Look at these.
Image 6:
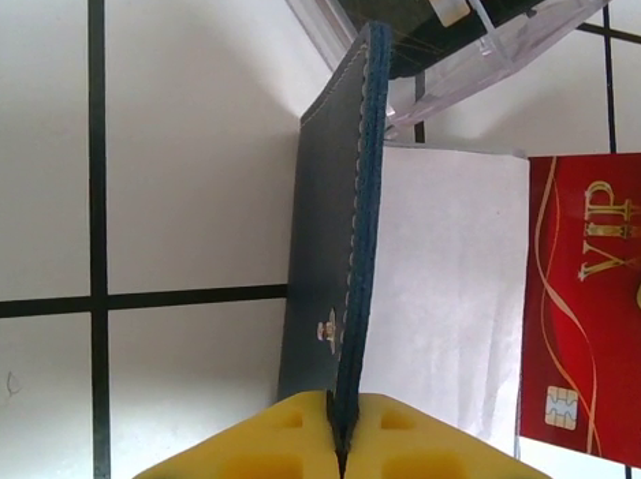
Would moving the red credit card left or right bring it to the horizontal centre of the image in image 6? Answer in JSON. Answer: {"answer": "left"}
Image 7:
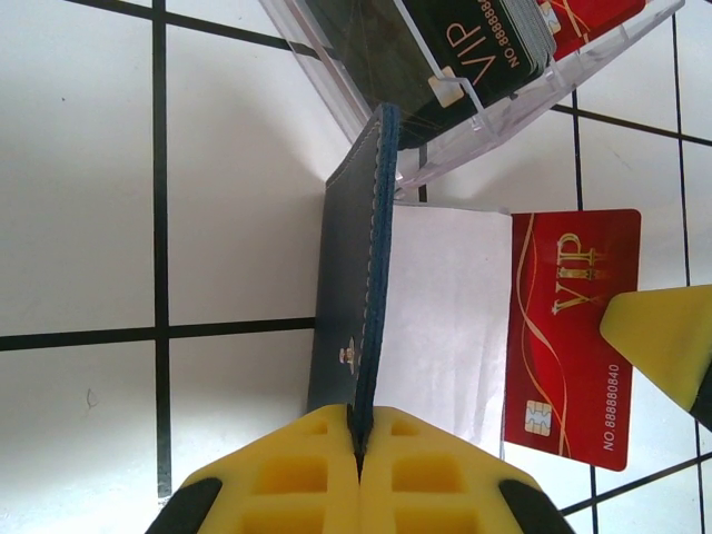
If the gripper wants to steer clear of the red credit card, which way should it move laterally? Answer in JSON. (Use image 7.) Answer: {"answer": "left"}
